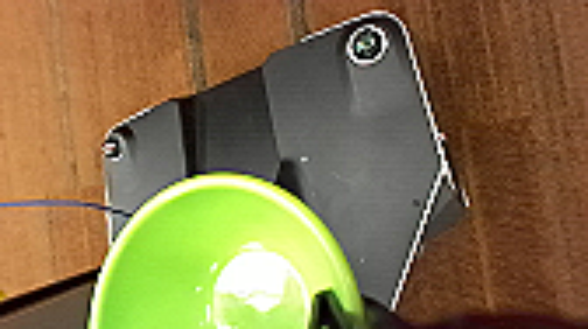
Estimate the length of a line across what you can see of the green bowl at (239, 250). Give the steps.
True span ≈ 10.9 cm
Edge pixels: (110, 250), (341, 250)
Span in the image = 341 − 110 = 231 px
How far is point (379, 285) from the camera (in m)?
0.424
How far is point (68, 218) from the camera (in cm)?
117.7
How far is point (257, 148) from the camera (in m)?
0.548
